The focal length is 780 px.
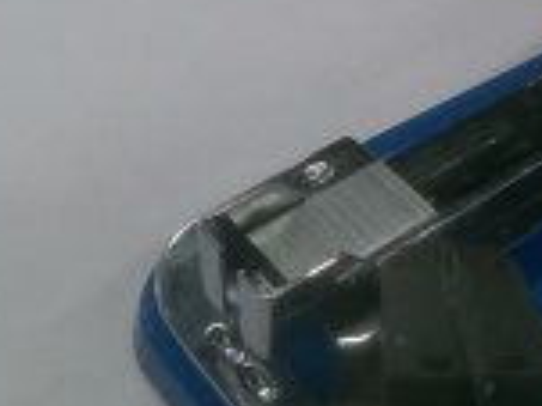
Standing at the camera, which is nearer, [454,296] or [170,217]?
[454,296]

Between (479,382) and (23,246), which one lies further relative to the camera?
(23,246)

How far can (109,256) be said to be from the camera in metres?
0.144

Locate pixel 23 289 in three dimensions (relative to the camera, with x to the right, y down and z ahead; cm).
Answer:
(-4.2, 1.5, 14.0)

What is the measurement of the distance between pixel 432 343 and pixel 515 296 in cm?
1.3

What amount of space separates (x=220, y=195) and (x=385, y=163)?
5.4 centimetres

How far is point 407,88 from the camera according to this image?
172mm

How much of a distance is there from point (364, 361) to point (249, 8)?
0.401 ft

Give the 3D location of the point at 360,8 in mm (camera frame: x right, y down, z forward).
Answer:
(22, -46, 190)

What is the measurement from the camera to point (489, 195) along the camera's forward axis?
113mm

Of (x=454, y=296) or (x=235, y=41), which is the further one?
(x=235, y=41)

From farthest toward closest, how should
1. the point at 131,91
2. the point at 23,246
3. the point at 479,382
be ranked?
the point at 131,91
the point at 23,246
the point at 479,382

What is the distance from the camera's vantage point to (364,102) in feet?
0.556

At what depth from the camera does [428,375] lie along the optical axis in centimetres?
7.3

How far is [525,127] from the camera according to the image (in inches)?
4.71

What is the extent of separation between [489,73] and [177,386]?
0.103 metres

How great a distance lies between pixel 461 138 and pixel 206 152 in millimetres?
60

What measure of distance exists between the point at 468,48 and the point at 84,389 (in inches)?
4.50

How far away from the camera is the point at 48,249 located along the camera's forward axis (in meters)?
0.145

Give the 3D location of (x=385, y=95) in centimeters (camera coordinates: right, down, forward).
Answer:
(2.6, -2.3, 17.1)

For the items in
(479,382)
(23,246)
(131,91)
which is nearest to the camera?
(479,382)

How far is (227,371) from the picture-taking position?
11.0 cm

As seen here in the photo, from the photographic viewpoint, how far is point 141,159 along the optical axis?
6.27 inches
